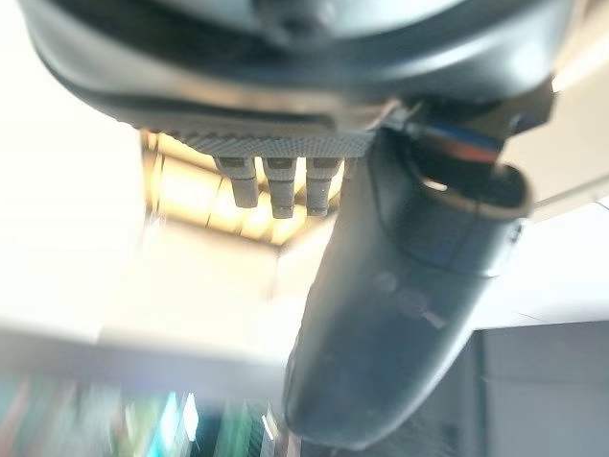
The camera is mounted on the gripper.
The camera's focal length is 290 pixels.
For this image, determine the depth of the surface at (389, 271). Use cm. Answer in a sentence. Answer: The camera is separated from the surface at (389, 271) by 4.7 cm.
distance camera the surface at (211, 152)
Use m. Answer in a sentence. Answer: In this image, the depth of the surface at (211, 152) is roughly 0.085 m.
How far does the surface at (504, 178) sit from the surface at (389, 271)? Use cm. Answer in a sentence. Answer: The straight-line distance between the surface at (389, 271) and the surface at (504, 178) is 2.4 cm.
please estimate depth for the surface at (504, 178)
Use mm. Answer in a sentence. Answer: The surface at (504, 178) lies at roughly 47 mm from the camera.
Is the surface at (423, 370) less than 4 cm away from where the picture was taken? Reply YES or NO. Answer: NO
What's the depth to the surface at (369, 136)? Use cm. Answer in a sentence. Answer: The range from the camera to the surface at (369, 136) is 6.2 cm.
